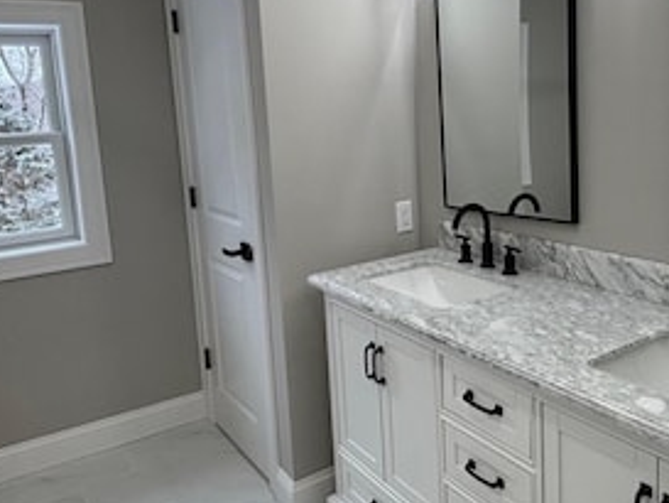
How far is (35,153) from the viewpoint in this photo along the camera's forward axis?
2.87 metres

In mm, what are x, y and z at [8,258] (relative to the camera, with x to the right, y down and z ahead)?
(-1333, 16, 2791)

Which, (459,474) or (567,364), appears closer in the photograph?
(567,364)

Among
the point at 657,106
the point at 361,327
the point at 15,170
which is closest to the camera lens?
the point at 657,106

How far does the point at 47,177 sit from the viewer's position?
2909mm

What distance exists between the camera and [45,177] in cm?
291

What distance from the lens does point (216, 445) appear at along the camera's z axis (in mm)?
3104

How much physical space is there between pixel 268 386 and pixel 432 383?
981 millimetres

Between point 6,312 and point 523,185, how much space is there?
2.17m

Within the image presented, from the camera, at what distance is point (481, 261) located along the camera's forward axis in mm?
2274

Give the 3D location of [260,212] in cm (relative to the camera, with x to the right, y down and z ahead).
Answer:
(-26, -15, 238)

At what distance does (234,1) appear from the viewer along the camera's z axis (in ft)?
7.44

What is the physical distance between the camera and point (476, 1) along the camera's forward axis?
2150 mm

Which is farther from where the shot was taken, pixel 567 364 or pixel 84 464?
pixel 84 464

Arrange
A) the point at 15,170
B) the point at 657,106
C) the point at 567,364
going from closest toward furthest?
the point at 567,364 → the point at 657,106 → the point at 15,170

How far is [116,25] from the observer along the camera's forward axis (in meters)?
2.82

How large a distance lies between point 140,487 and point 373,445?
46.8 inches

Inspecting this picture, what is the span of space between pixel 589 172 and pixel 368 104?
0.86 metres

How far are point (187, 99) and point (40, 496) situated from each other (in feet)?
5.76

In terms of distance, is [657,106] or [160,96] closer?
[657,106]

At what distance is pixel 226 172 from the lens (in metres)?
2.65

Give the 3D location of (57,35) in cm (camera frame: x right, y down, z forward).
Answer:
(-115, -91, 274)

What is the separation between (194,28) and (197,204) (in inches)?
31.4
